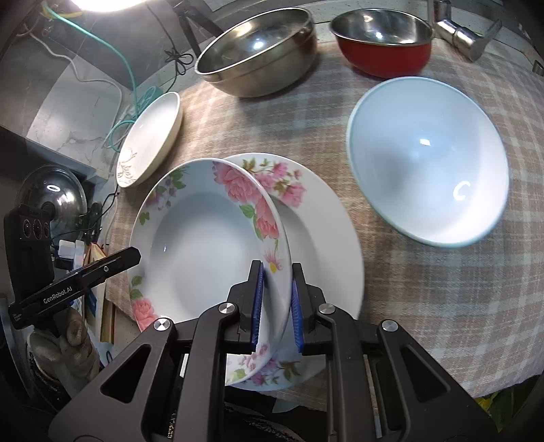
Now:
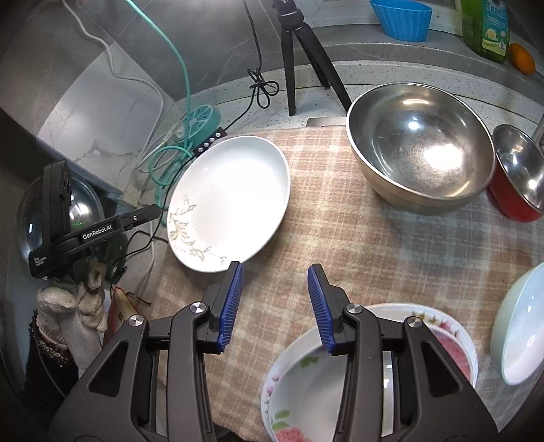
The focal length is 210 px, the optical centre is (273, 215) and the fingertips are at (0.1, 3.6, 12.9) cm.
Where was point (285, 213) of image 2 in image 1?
[182, 134]
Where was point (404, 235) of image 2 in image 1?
[255, 117]
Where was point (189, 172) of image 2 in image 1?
[131, 132]
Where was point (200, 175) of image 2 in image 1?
[138, 131]
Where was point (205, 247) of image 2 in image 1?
[138, 176]
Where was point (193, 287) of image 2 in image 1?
[133, 209]
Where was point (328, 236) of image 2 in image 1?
[203, 136]
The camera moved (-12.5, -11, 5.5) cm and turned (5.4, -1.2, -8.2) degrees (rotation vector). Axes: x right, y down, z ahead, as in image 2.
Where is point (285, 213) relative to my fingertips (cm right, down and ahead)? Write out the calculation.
Same point in image 1: (182, 134)
Lens distortion: too large to triangulate
Estimated depth ≈ 23.4 cm
Right of the camera = (x − centre x) × depth / focal length = (285 − 273) × 23.4 / 210 = 1.3 cm
Down from the camera = (y − centre y) × depth / focal length = (213 − 215) × 23.4 / 210 = -0.2 cm
Offset = (right, down, depth) − fingertips = (1.3, -0.2, 23.4) − (0.1, 3.6, 12.9) = (1.2, -3.8, 10.5) cm
Between the fingers? no
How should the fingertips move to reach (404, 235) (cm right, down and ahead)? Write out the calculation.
Same point in image 1: (255, 117)
Lens distortion: too large to triangulate
Estimated depth ≈ 17.2 cm
Right of the camera ≈ 12.5 cm
Down from the camera ≈ 1.9 cm
Offset = (right, down, depth) − fingertips = (12.5, 1.9, 17.2) − (0.1, 3.6, 12.9) = (12.4, -1.7, 4.3) cm
Between the fingers? no
